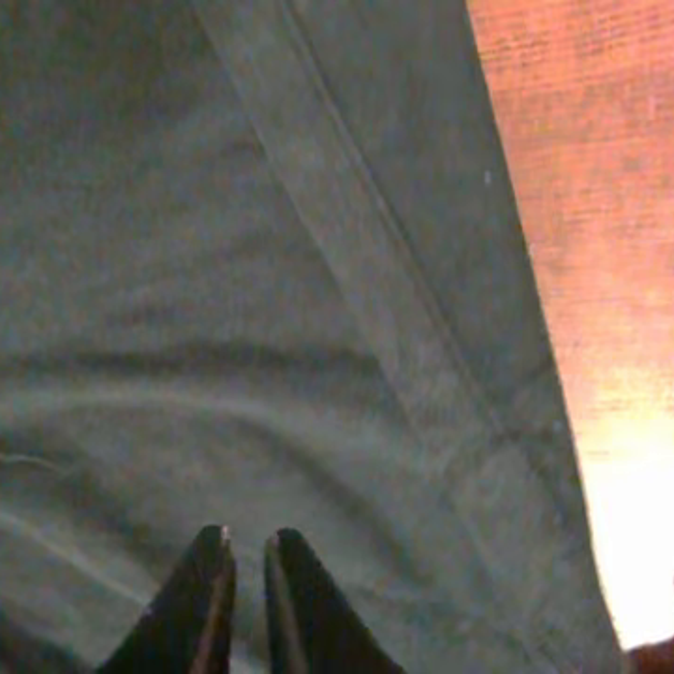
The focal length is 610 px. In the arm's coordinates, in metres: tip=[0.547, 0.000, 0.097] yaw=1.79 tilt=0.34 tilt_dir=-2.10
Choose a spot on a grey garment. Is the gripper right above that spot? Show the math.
Grey garment: pixel (96, 300)
Going straight down, the gripper lands at: (331, 386)
Gap right in the image ~ -0.081 m
Gap up in the image ~ 0.023 m
Image right, in the arm's axes = (cos(yaw), sin(yaw)) = (cos(1.79), sin(1.79)) = (-0.217, 0.976)
Image up, in the arm's axes = (-sin(yaw), cos(yaw)) = (-0.976, -0.217)
Move = gap right * image right + gap up * image up = -0.081 * (-0.217, 0.976) + 0.023 * (-0.976, -0.217) = (-0.005, -0.084) m
Goal = tip + move = (0.547, 0.000) + (-0.005, -0.084) = (0.542, -0.084) m
Distance to move = sqrt((-0.005)**2 + (-0.084)**2) = 0.084 m
Lined up (within 0.02 m)? 0.084 >= 0.02, so no
